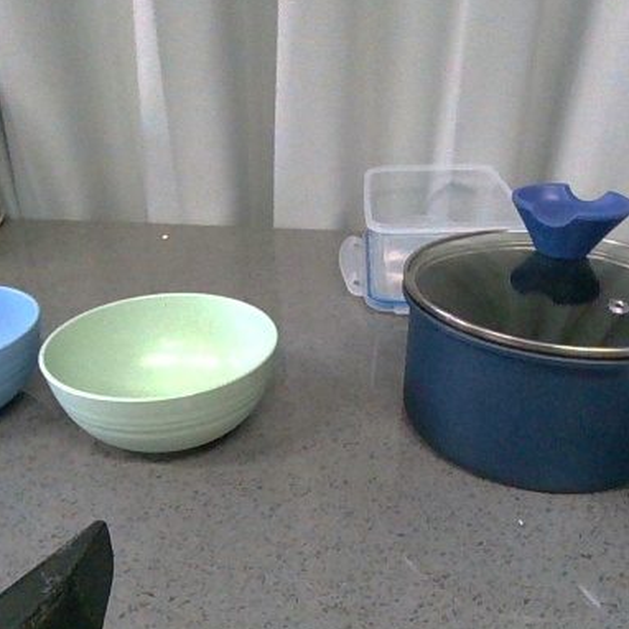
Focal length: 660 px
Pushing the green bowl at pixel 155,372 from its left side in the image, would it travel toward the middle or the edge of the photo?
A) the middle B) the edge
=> A
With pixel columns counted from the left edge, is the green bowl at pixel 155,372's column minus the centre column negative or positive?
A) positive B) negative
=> B
